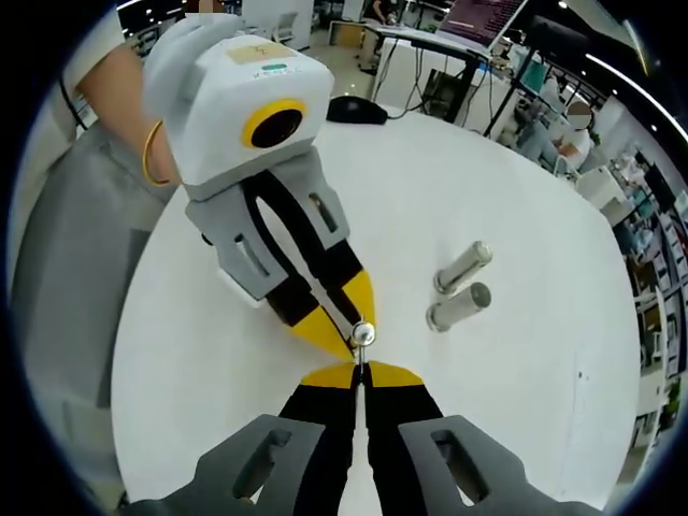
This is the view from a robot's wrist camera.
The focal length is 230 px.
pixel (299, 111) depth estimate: 72 millimeters
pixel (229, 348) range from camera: 156 millimeters
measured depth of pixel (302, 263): 200 millimeters
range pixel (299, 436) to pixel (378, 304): 149 millimeters
